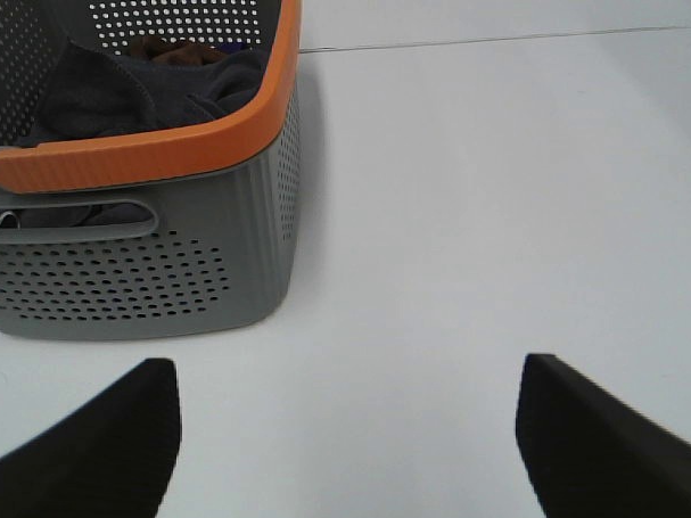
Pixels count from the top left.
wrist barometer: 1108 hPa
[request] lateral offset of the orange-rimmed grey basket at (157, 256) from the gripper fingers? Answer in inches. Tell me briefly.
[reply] 4.5 inches left, approximately.
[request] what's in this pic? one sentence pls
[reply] A grey perforated plastic basket with an orange rim, holding dark fabric, sits on a white surface with two black gripper fingers in the foreground.
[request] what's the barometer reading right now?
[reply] The wrist barometer reads 1108 hPa.
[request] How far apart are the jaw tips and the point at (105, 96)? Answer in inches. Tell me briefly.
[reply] My estimate: 15.7 inches.
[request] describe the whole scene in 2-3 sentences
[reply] A wrist camera looks over a mostly empty white surface, with two dark gripper fingers showing at the bottom corners. At the upper left is a grey plastic basket with small holes and an orange rim. Dark grey cloth is piled inside it, with some brown material behind.
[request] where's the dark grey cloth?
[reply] inside the basket
